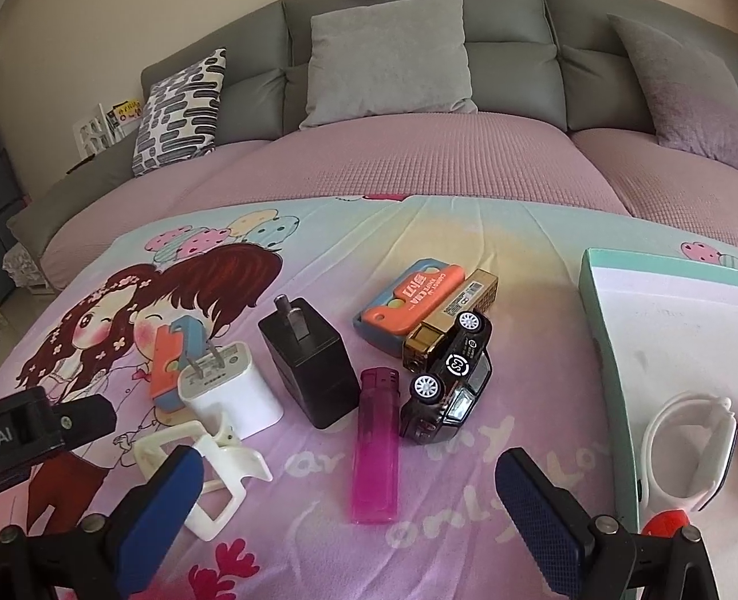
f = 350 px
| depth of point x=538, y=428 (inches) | 6 |
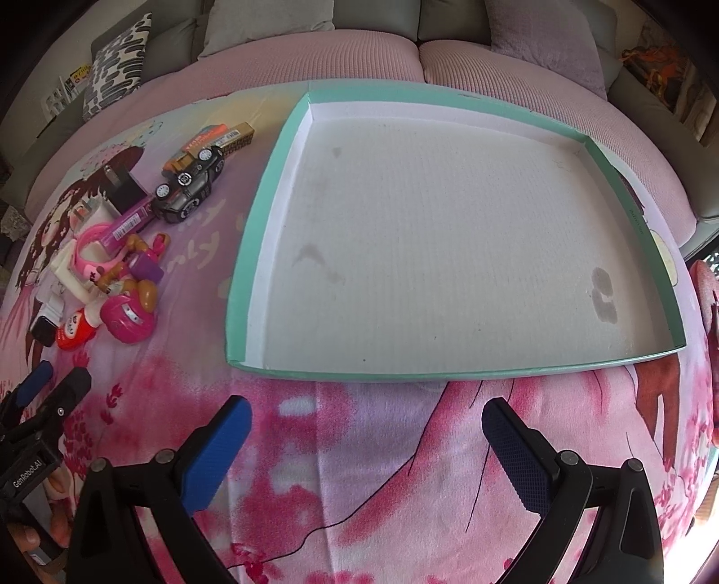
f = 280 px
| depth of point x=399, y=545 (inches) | 4 |
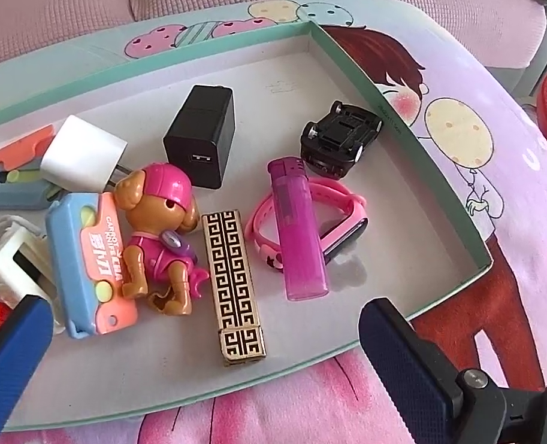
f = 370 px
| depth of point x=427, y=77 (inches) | 11 |
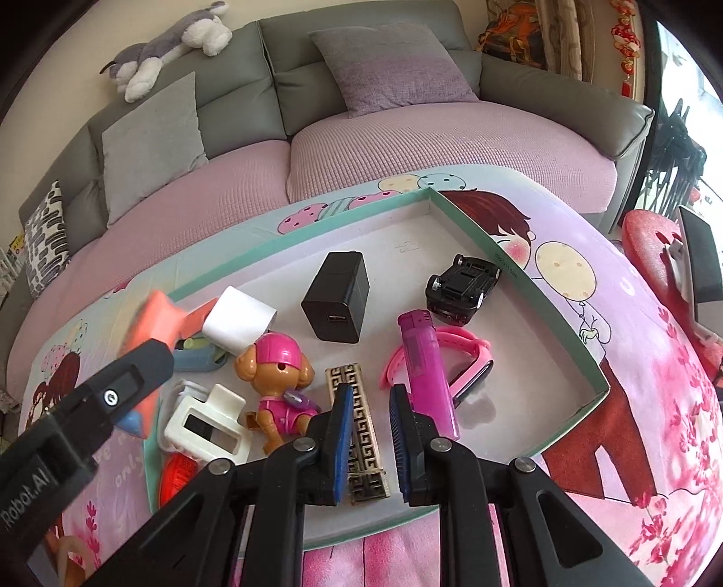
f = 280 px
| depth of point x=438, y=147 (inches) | 16 |
